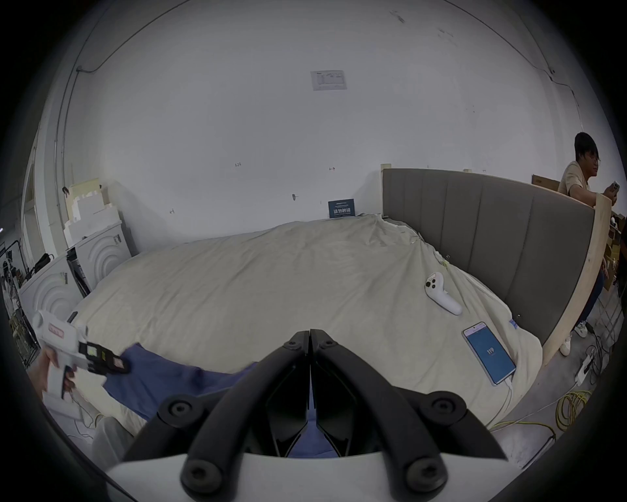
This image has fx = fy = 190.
camera-to-pixel (394, 336) distance: 13 in.
farthest of pixel (209, 265) and pixel (374, 157): Pixel (374, 157).
pixel (186, 306) distance from viewpoint: 19 in.
depth to pixel (367, 194): 47 in.
estimated depth of pixel (400, 178): 32 in.
pixel (301, 115) camera depth: 38 in.
